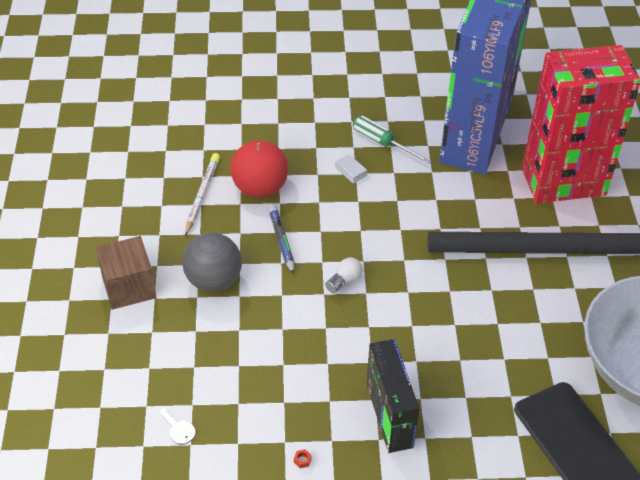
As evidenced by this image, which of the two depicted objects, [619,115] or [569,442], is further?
[619,115]

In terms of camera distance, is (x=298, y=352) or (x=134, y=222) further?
(x=134, y=222)

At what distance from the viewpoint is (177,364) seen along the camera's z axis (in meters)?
1.187

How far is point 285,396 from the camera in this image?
1.161 m

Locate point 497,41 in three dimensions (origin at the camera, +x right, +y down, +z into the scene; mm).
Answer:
(198, -221, 1232)

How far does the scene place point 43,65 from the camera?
1512mm

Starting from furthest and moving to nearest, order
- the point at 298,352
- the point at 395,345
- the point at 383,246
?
1. the point at 383,246
2. the point at 298,352
3. the point at 395,345

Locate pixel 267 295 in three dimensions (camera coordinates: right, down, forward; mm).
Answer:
(-59, 63, 1251)

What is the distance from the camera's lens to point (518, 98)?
1.478 meters

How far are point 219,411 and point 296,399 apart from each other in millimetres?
81

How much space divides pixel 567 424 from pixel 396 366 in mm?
192

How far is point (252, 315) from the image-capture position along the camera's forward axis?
123.2cm

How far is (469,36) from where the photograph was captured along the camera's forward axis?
4.063 ft

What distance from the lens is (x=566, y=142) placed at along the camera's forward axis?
1.276m

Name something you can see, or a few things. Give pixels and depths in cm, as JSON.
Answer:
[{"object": "ball", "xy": [212, 262], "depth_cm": 120.5}]

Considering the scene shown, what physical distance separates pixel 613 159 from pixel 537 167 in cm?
8.9

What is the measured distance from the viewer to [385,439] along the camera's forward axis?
1118 mm

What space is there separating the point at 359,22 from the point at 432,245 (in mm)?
447
